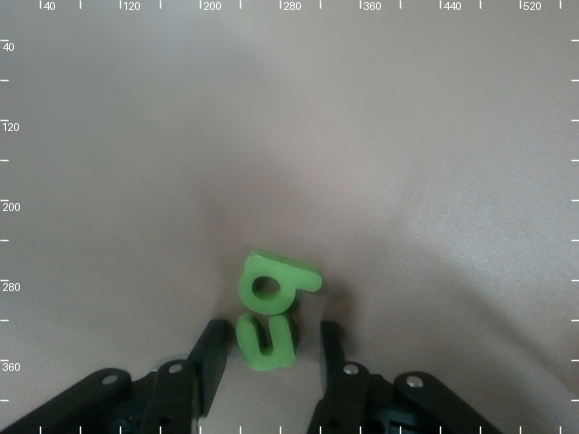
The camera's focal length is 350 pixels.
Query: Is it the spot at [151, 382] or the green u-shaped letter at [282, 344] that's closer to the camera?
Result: The spot at [151, 382]
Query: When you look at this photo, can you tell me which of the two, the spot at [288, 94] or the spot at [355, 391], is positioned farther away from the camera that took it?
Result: The spot at [288, 94]
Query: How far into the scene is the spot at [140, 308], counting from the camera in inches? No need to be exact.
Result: 6 in
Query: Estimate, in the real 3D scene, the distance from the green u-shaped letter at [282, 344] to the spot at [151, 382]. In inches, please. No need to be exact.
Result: 2 in
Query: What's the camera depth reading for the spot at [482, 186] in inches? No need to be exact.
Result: 6 in
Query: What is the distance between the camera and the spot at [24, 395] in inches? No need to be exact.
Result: 6 in
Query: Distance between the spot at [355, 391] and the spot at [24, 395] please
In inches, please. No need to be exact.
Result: 6 in
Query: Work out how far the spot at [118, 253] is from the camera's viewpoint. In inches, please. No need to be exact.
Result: 6 in
